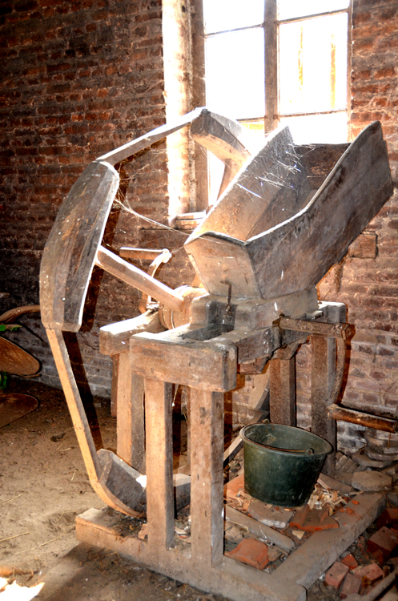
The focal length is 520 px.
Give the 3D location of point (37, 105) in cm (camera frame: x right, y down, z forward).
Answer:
(-156, -188, 502)

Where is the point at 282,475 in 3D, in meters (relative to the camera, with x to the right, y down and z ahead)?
(0.44, 0.93, 2.75)

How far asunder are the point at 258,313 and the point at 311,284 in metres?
0.49

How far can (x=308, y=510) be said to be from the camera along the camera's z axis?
286 cm

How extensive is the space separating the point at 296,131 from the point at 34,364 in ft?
10.6

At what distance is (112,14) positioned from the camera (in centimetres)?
443

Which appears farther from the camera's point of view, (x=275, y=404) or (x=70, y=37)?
(x=70, y=37)

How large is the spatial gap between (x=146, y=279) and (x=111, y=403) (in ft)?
6.87

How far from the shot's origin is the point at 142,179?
454cm

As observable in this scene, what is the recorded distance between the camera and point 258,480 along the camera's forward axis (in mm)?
2828

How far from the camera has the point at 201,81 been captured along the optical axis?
4.47 meters

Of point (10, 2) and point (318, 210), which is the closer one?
point (318, 210)

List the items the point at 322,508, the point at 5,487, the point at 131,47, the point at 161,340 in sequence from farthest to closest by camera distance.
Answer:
the point at 131,47
the point at 5,487
the point at 322,508
the point at 161,340

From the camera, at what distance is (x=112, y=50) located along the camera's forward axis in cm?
448

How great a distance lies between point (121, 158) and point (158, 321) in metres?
1.11

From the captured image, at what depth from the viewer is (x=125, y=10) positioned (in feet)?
14.3

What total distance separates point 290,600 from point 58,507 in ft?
5.86

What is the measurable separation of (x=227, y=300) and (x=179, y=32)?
9.26ft

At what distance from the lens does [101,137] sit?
4656 mm

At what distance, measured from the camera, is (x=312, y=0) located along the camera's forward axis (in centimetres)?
388

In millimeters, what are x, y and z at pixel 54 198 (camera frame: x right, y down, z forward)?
(-1410, -998, 5078)

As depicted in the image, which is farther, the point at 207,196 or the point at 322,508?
the point at 207,196

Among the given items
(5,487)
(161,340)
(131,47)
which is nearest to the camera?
(161,340)
